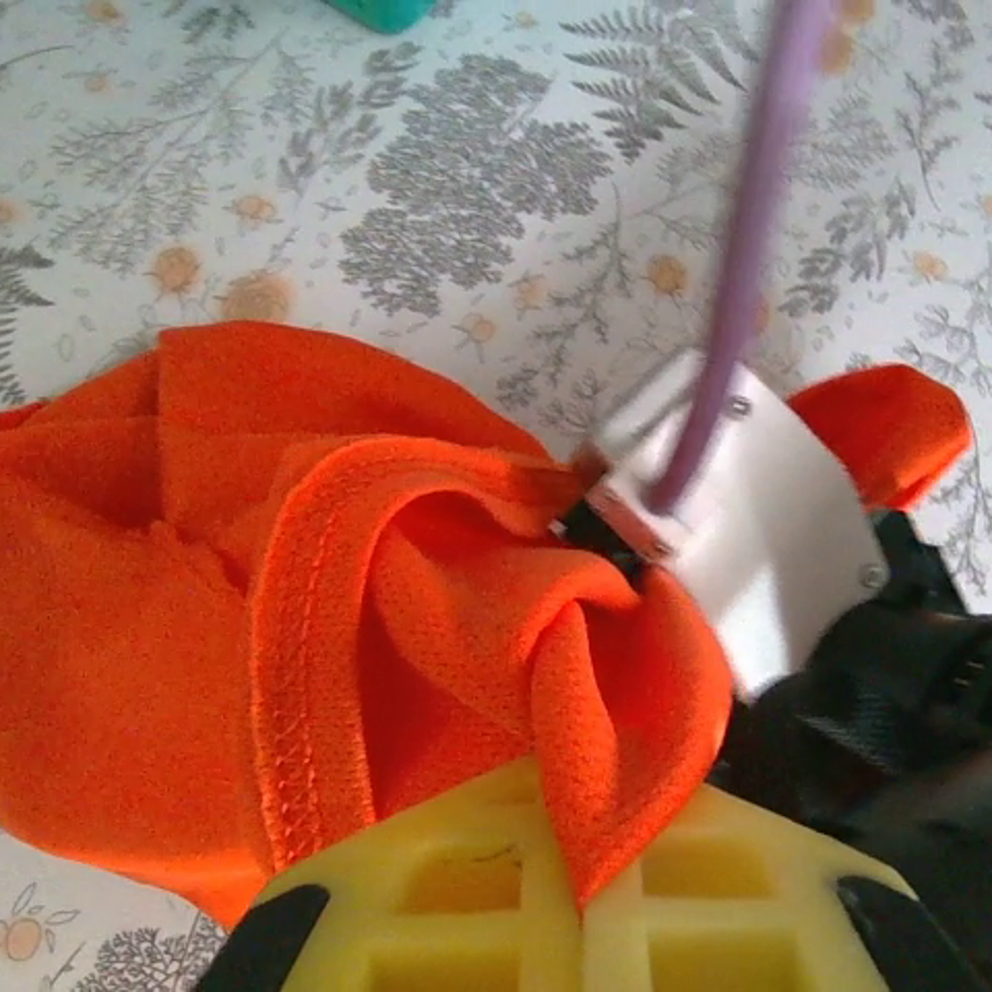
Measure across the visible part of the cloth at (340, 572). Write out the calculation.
Actual size ≈ 20.9 cm
Edges: (201, 905), (425, 371)
Size in the image = √((425 − 201)² + (905 − 371)²) = 579 px
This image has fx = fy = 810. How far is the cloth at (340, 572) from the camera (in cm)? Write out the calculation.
Distance from the camera = focal length × actual size ÷ size in the image = 810 × 20.9 ÷ 579 = 29.2 cm
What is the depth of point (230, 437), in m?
0.300
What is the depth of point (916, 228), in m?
0.407
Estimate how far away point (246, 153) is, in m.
0.371
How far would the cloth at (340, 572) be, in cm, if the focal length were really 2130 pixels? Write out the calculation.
Distance from the camera = focal length × actual size ÷ size in the image = 2130 × 20.9 ÷ 579 = 76.9 cm
